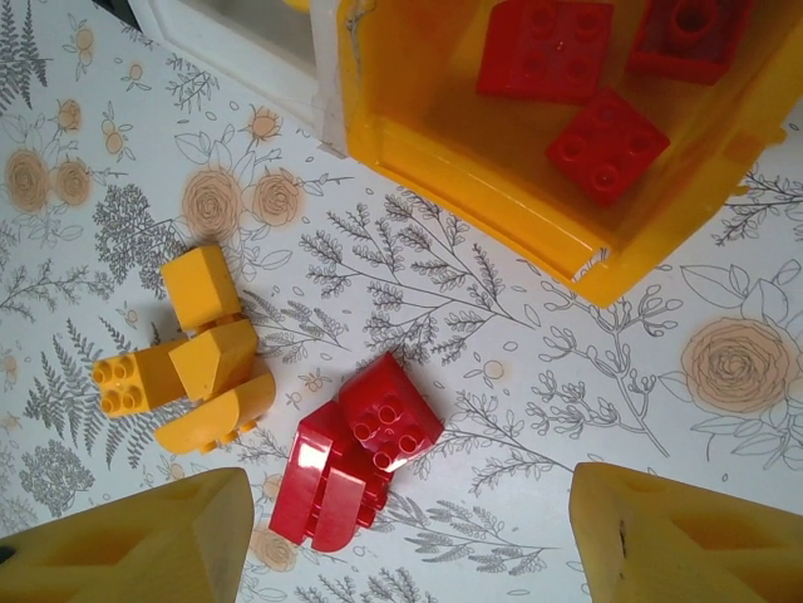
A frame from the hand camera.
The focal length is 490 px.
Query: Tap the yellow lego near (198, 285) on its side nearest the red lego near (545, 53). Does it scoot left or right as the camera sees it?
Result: left
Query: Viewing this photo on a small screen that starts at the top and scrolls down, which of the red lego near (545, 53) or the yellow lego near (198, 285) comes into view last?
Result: the yellow lego
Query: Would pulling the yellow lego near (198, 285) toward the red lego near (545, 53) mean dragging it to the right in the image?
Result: yes
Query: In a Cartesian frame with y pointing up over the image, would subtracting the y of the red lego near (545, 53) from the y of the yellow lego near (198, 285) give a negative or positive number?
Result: negative
